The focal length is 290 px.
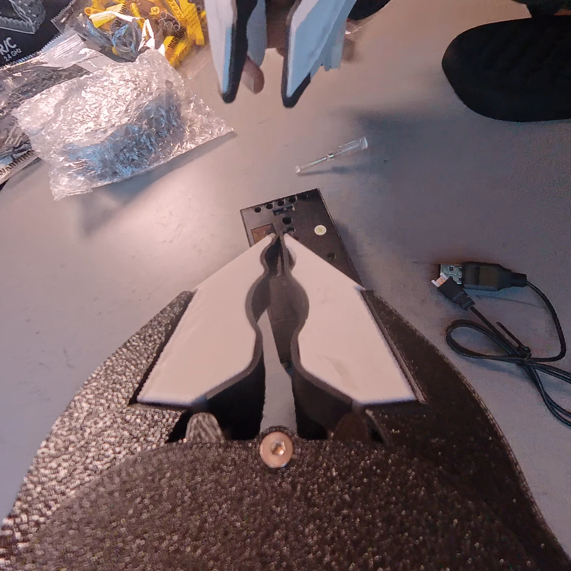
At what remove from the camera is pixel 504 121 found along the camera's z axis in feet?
0.775

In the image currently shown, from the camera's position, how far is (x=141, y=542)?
1.74 inches

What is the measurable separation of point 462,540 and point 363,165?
0.233 meters

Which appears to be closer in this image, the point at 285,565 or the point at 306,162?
the point at 285,565

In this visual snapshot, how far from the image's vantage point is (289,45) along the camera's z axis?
0.354 ft

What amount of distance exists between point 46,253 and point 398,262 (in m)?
0.261

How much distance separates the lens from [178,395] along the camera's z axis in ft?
0.219

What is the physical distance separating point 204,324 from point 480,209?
0.213 metres

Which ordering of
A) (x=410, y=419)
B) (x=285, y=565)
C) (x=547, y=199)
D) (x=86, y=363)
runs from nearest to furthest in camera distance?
(x=285, y=565), (x=410, y=419), (x=86, y=363), (x=547, y=199)

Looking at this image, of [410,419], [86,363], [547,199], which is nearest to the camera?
[410,419]

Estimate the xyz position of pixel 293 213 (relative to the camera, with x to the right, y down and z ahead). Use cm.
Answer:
(0.5, -4.8, 18.6)

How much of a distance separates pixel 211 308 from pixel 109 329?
137mm

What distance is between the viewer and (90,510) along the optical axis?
0.155ft

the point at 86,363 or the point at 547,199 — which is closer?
the point at 86,363

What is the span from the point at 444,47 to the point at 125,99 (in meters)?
0.319

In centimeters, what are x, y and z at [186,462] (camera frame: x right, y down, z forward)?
(-1.7, 3.1, 5.2)

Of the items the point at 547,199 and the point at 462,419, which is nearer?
the point at 462,419

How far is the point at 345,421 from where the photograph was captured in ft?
0.213

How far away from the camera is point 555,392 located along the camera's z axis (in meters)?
0.155

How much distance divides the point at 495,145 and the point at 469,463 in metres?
0.264

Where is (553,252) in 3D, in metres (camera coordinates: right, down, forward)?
(0.174, -0.022, 0.186)

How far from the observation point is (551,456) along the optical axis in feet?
0.475

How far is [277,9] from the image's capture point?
0.536 feet
